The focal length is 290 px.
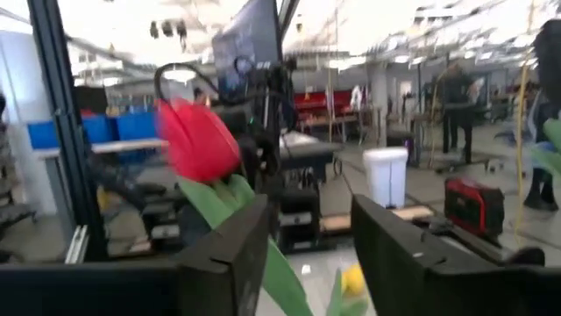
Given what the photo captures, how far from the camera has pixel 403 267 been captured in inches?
2.88

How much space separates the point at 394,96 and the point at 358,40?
1065mm

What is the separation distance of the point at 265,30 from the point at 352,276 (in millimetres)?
762

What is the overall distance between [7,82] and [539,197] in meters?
5.36

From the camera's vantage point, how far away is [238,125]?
13.18 inches

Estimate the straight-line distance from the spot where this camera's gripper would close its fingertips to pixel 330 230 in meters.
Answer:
0.56

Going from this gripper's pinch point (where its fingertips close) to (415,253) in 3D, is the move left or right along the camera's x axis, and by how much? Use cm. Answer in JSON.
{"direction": "right", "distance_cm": 2.1}

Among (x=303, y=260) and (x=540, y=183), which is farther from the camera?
(x=540, y=183)

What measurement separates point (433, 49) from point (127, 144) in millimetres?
4535

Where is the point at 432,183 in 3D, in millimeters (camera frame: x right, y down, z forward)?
(1886, 305, 3575)

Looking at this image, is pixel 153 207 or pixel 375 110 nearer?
pixel 153 207

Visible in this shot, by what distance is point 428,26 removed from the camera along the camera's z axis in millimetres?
4386

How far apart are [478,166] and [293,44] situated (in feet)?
10.82

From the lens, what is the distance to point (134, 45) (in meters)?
4.52

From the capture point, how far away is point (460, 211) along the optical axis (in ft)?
7.72

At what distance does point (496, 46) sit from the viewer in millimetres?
4167

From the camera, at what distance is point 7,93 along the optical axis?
287.0cm

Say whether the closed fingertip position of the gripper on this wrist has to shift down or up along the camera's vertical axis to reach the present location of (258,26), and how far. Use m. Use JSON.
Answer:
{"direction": "up", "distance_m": 0.456}

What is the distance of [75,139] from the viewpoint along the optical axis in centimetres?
51.0

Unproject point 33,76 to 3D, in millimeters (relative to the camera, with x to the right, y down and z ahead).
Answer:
(-2613, -856, 2912)

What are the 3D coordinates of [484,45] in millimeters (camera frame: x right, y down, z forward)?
(3015, -1714, 4212)

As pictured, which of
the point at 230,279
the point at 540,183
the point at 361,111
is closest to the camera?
the point at 230,279

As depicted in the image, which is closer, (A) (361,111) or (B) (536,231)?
(B) (536,231)

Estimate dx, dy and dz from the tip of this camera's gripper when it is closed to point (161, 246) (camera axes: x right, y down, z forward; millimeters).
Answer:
(-144, 77, 198)

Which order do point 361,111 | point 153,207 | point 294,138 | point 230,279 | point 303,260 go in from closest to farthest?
1. point 230,279
2. point 153,207
3. point 303,260
4. point 294,138
5. point 361,111

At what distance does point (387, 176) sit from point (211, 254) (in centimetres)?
301.0

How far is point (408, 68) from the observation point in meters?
4.54
